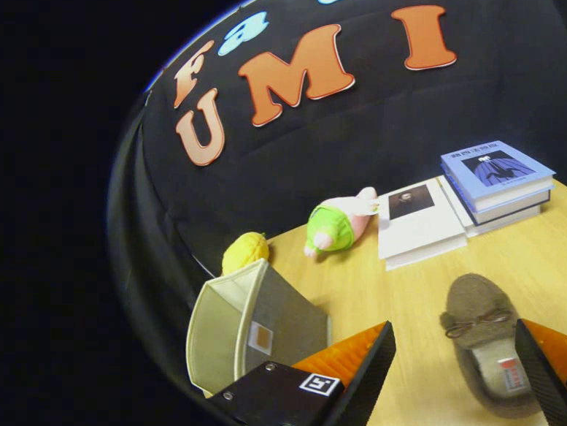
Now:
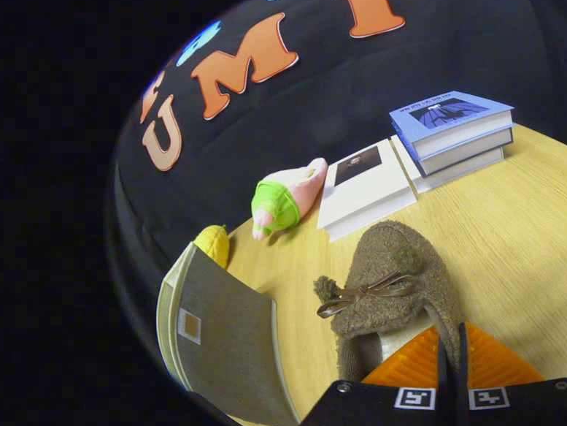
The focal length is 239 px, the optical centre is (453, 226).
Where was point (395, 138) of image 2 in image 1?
[443, 180]
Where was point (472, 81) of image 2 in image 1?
[510, 125]
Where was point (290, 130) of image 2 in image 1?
[339, 154]
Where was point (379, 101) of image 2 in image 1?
[426, 137]
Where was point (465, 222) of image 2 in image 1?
[509, 266]
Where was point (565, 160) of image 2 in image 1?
out of view
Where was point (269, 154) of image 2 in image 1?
[316, 173]
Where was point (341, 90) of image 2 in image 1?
[392, 123]
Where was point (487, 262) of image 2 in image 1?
[526, 300]
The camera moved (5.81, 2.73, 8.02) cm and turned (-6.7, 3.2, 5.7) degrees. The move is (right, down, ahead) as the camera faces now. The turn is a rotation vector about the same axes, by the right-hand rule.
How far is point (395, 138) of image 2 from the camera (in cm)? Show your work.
Match in image 1: (443, 180)
Lens distortion: too large to triangulate
Depth by eye: about 52.7 cm
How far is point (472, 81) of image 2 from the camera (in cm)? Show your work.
Match in image 1: (510, 125)
Lens distortion: too large to triangulate
Depth by eye: about 62.4 cm
